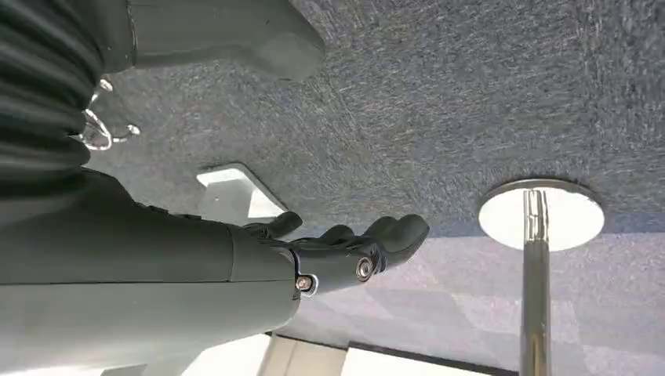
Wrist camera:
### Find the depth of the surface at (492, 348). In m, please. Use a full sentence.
The estimated depth of the surface at (492, 348) from the camera is 1.91 m.

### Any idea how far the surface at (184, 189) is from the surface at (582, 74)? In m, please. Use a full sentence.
The surface at (582, 74) lies at a distance from the surface at (184, 189) of about 1.40 m.

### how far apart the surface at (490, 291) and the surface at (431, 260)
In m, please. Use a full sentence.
From the surface at (490, 291) to the surface at (431, 260) it is 0.30 m.

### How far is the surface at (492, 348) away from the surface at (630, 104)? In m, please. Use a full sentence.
Measured in 3D, the distance from the surface at (492, 348) to the surface at (630, 104) is 1.68 m.

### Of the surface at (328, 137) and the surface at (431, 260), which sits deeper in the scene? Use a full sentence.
Comparing how far the surface at (328, 137) and the surface at (431, 260) are from the camera, the farther is the surface at (431, 260).

